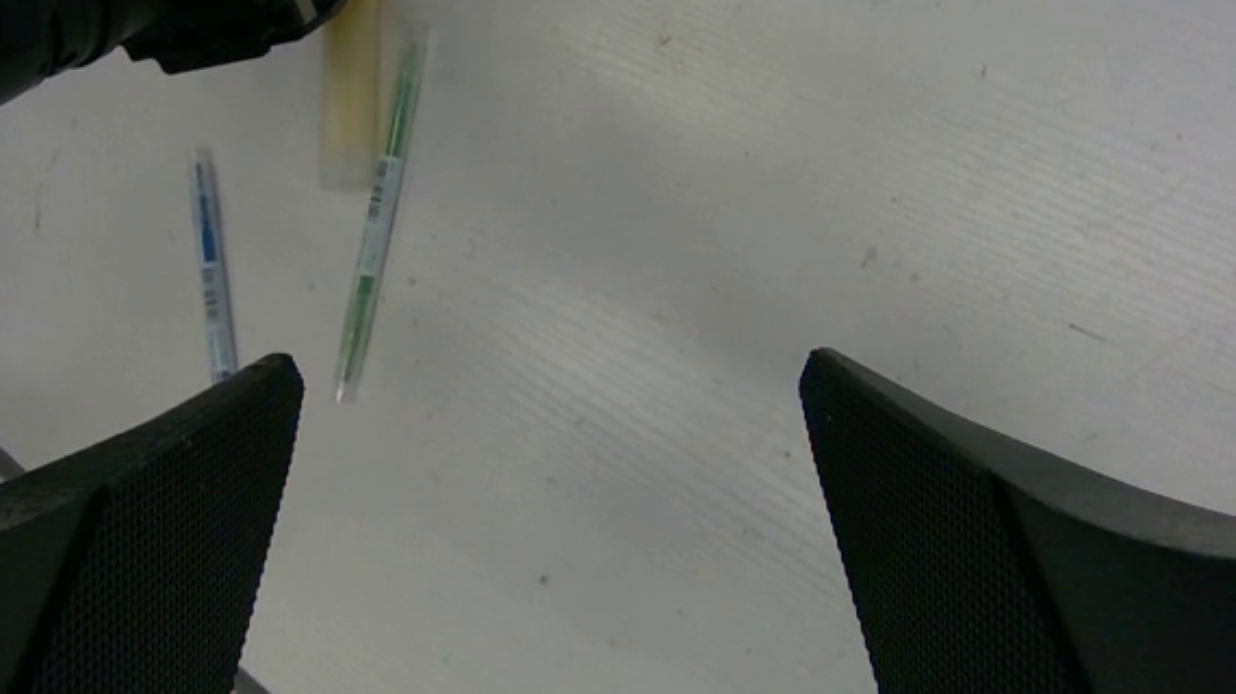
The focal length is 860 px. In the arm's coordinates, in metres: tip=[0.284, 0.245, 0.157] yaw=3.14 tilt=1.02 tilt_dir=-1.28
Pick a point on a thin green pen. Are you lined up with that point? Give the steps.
Thin green pen: pixel (384, 196)
Where the gripper would land if lowered straight down: (746, 332)
Offset right in the picture ~ -0.144 m
Offset up in the picture ~ 0.053 m
Picture right, in the arm's axes = (cos(yaw), sin(yaw)) = (cos(3.14), sin(3.14)) = (-1.000, 0.002)
Picture up, in the arm's axes = (-sin(yaw), cos(yaw)) = (-0.002, -1.000)
Move = offset right * picture right + offset up * picture up = -0.144 * (-1.000, 0.002) + 0.053 * (-0.002, -1.000) = (0.144, -0.053) m
Goal = tip + move = (0.284, 0.245) + (0.144, -0.053) = (0.428, 0.192) m
Length of the move = sqrt(0.144**2 + (-0.053)**2) = 0.153 m
Lined up (within 0.02 m)? 0.153 >= 0.02, so no
